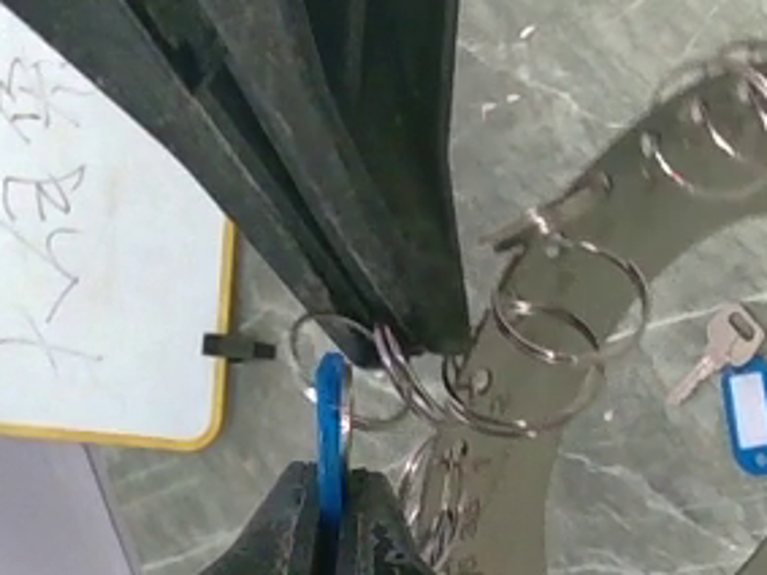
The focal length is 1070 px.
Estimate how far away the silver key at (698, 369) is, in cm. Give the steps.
Real size ≈ 4.9 cm
Edge pixels: (668, 400), (751, 318)
Size in pixels = √((751 − 668)² + (400 − 318)²) = 117 px
Depth = focal length × real size ÷ size in pixels = 1070 × 4.9 ÷ 117 = 44.8 cm
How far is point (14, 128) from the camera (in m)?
0.635
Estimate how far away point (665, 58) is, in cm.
46.1
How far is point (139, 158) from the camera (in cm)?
62.5
